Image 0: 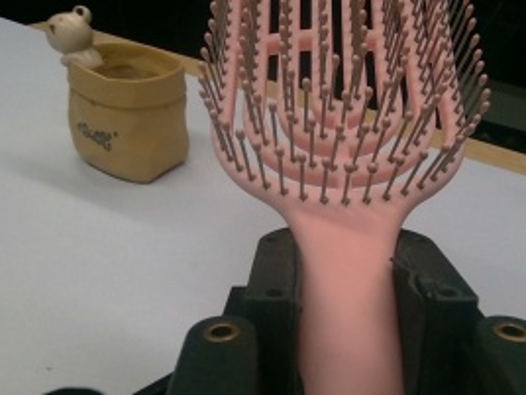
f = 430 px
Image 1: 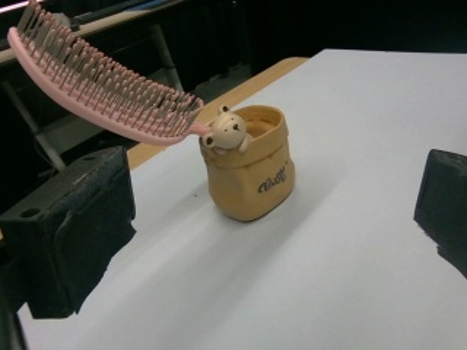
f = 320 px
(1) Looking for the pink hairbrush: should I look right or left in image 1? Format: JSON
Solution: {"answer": "left"}
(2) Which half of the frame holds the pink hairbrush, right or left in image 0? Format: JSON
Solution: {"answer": "right"}
